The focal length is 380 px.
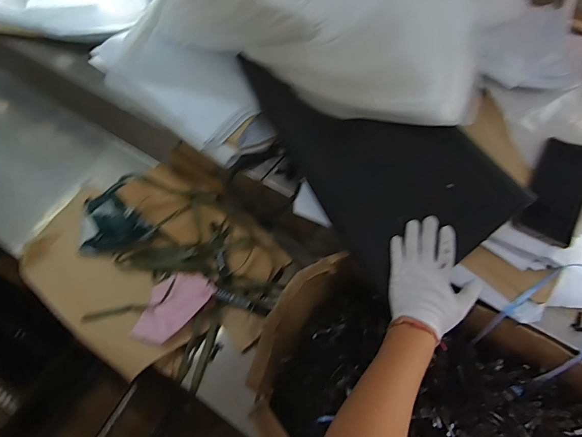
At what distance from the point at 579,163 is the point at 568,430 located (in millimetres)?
362

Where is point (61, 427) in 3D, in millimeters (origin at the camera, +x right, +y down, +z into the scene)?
(-375, 341, 635)

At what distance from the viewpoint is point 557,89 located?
0.545 m

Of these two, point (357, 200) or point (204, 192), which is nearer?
point (357, 200)

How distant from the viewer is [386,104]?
581 millimetres

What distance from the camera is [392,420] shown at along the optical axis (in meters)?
0.375

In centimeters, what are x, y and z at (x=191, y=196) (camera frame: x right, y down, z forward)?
(-19.0, -4.1, 72.9)

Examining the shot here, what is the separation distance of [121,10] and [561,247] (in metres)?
1.026

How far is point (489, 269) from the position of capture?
51.1cm

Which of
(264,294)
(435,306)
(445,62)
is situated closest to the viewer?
(435,306)

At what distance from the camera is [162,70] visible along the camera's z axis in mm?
656

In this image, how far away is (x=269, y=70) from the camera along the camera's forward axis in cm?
64.2

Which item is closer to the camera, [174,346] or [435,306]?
[435,306]

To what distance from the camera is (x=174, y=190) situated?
0.721 metres

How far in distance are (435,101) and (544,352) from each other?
0.379 meters

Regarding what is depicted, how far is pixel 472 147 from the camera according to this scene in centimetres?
52.7

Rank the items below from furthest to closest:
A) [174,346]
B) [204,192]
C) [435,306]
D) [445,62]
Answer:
[204,192] > [174,346] > [445,62] > [435,306]

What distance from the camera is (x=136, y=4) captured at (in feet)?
3.021

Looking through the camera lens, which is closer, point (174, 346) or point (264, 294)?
point (174, 346)

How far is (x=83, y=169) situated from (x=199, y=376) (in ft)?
3.494

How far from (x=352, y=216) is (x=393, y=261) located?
0.289 ft

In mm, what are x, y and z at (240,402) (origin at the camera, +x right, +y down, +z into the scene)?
(-74, 273, 564)

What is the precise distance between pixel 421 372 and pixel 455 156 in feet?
0.999
